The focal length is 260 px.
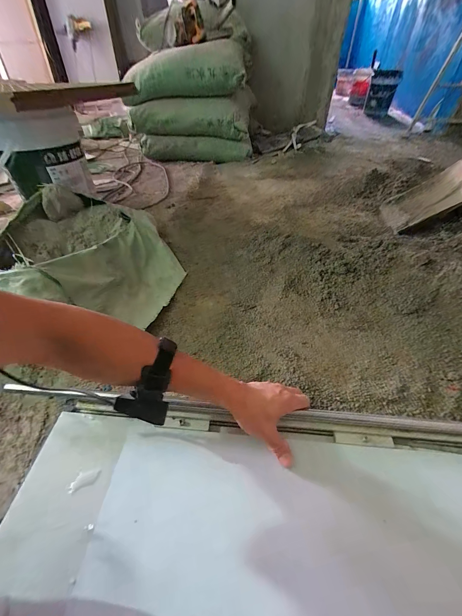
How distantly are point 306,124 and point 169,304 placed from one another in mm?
1887

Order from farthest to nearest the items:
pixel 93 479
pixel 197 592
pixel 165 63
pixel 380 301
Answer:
pixel 165 63
pixel 380 301
pixel 93 479
pixel 197 592

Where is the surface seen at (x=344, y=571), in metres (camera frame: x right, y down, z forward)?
(0.133, 0.309, 0.301)

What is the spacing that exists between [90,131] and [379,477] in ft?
9.58

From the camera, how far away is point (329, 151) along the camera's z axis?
169.4 cm

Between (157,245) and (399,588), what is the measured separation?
874mm

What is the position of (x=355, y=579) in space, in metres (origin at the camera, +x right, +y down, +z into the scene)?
(0.143, 0.312, 0.295)

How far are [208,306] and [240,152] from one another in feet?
3.94

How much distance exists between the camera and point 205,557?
0.32 meters

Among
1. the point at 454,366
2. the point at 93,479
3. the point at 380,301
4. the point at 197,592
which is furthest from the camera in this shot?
the point at 380,301

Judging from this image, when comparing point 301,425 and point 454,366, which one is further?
point 454,366

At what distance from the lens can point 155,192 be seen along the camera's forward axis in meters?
1.21

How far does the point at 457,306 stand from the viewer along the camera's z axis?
1.685 feet

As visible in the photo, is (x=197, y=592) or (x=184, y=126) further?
(x=184, y=126)

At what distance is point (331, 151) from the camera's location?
5.568ft

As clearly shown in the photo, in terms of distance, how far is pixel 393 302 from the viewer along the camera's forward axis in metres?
0.56

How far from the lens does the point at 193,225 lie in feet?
3.40

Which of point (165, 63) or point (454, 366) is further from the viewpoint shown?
point (165, 63)

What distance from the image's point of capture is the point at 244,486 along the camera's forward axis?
366 millimetres

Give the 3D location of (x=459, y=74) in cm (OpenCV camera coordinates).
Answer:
(150.1, -153.4, 168.9)

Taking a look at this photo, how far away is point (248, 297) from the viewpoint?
2.392ft

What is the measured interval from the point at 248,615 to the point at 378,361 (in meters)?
0.44

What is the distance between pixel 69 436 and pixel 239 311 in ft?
1.47
